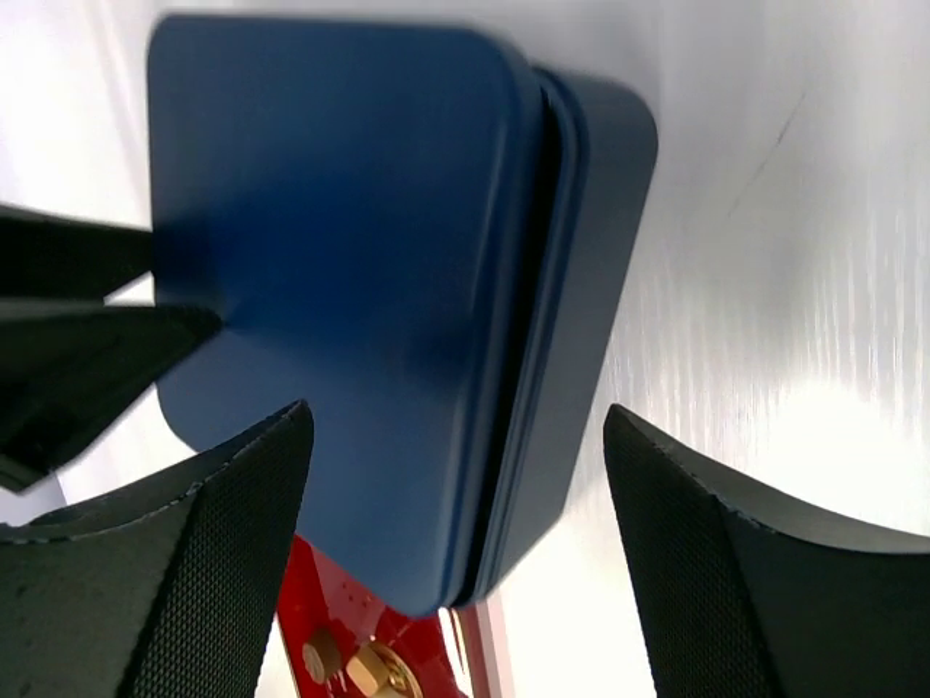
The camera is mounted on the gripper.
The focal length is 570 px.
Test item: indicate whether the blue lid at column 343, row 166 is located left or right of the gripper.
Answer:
Left
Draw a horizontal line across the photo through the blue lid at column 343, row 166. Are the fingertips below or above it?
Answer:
Below
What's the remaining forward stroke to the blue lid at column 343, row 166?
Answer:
61 mm
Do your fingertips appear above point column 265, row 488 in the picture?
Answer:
Yes
